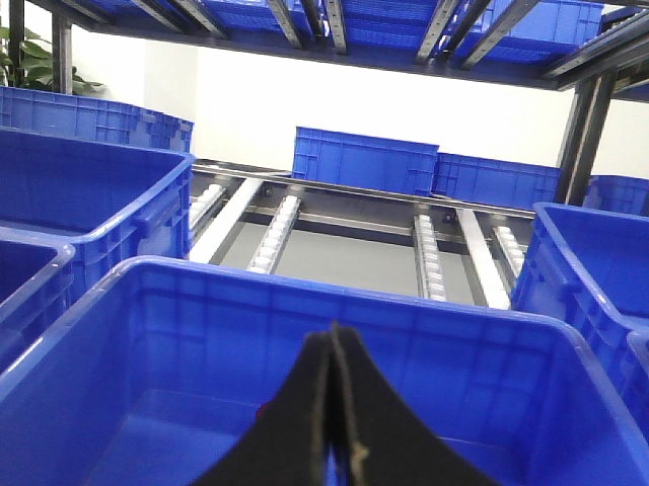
| the spot at pixel <421, 212> camera range | 109.1 cm |
| camera depth of the spot at pixel <486, 181> | 164.5 cm |
| range the spot at pixel <526, 268> to the spot at pixel <353, 324> | 36.9 cm |
| straight-line distance the spot at pixel <104, 169> to the spot at pixel <80, 291> | 34.1 cm |
| depth to the spot at pixel <353, 324> | 46.8 cm |
| range delta the spot at pixel <526, 268> minus the spot at pixel <80, 291> | 23.2 cm |
| dist the spot at pixel <421, 212> to the spot at pixel <202, 337> | 69.8 cm |
